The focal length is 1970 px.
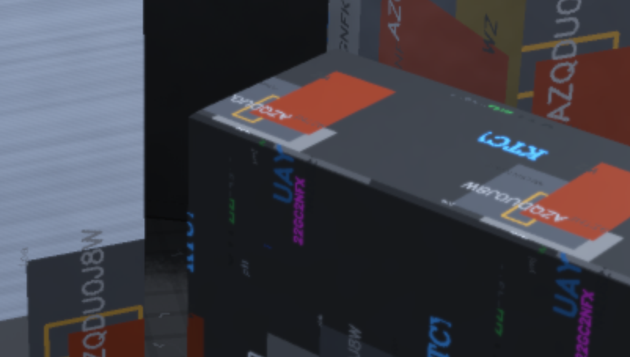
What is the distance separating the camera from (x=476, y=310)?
0.954ft

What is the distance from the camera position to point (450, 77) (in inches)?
17.66

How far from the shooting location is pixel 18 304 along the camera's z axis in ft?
1.399

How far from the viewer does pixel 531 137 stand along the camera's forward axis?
12.26 inches

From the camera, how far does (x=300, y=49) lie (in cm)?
61.4

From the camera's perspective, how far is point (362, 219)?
0.299m

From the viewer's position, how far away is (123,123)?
0.419m
